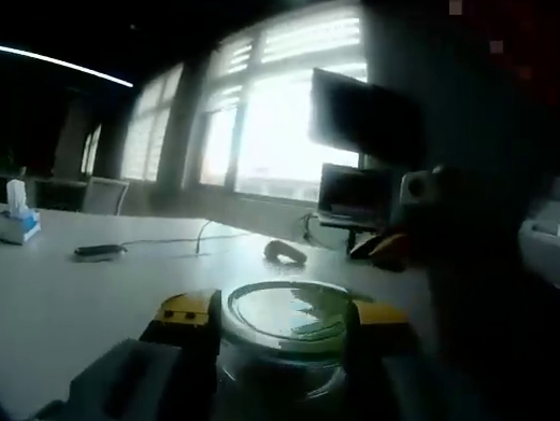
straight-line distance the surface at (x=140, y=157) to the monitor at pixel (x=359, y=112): 3244 mm.
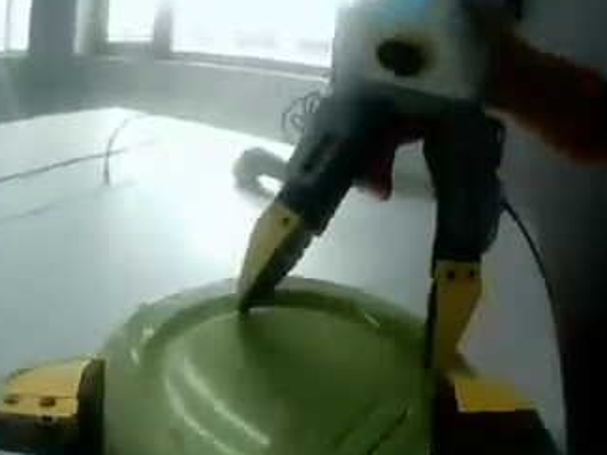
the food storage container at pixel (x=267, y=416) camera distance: 139 mm.
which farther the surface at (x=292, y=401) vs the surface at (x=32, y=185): The surface at (x=32, y=185).
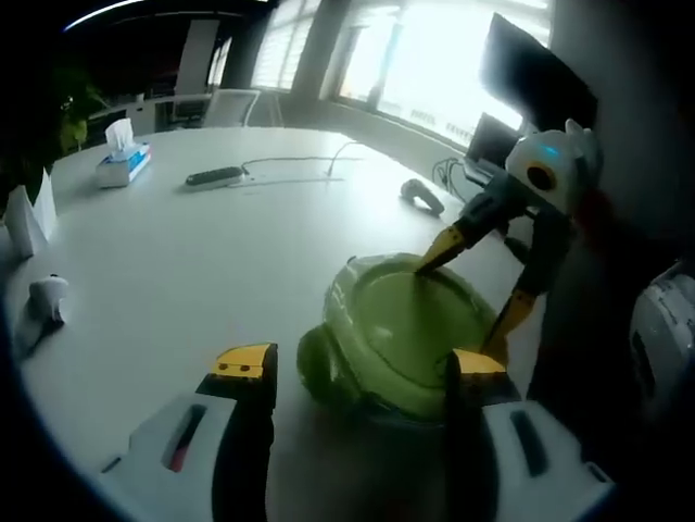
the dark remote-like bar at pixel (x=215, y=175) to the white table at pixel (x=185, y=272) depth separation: 160 mm.
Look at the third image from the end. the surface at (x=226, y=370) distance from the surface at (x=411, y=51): 1739 mm.
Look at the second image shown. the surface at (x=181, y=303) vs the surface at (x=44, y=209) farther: The surface at (x=44, y=209).
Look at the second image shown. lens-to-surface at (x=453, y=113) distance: 185 mm.
